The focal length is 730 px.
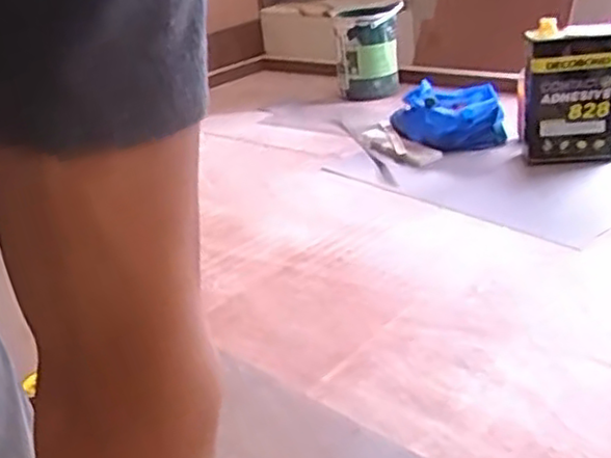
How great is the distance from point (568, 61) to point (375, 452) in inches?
32.10

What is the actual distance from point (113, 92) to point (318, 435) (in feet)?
2.038

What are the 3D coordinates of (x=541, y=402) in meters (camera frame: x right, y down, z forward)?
(0.257, 0.189, 0.788)

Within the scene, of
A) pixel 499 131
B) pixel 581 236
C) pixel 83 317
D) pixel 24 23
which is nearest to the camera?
pixel 24 23

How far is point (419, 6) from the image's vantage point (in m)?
2.246

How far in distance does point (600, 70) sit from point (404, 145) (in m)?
0.418

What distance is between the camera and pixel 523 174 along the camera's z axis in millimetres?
1395

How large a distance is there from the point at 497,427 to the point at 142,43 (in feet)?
2.066

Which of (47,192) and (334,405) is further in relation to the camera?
(334,405)

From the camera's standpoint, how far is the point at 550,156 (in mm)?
1385

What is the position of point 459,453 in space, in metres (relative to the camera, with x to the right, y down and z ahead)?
(0.155, 0.225, 0.722)

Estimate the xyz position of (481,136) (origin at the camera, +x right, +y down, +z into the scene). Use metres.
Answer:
(0.363, -0.190, 1.515)

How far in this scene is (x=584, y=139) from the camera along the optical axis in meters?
1.353

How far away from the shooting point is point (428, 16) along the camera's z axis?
2.159m

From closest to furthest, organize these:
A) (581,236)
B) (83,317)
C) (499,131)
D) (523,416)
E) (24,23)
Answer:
(24,23) < (83,317) < (523,416) < (581,236) < (499,131)

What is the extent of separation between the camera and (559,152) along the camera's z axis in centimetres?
138.2

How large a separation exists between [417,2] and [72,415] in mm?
2200

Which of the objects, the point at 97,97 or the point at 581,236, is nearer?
the point at 97,97

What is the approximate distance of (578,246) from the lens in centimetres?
109.8

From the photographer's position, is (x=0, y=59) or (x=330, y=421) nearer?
(x=0, y=59)

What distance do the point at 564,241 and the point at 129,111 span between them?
1037 millimetres

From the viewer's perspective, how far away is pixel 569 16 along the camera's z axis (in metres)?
1.935

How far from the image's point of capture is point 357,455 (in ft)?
2.404
